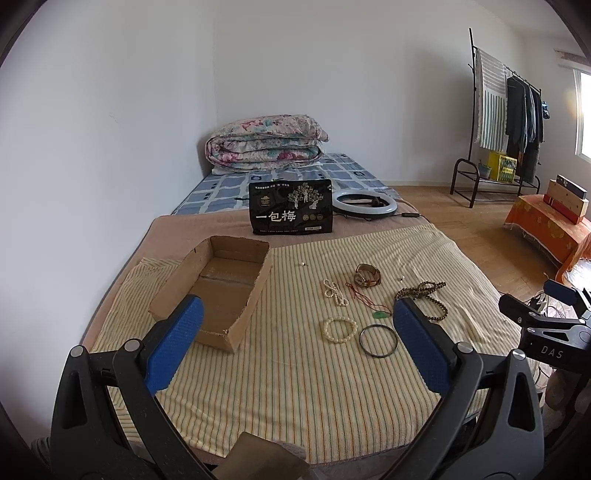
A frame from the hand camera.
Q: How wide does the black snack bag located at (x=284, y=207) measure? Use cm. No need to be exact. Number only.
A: 15
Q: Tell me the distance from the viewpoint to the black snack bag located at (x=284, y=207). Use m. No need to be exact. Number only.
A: 0.64
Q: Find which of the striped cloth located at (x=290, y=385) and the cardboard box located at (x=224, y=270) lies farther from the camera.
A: cardboard box
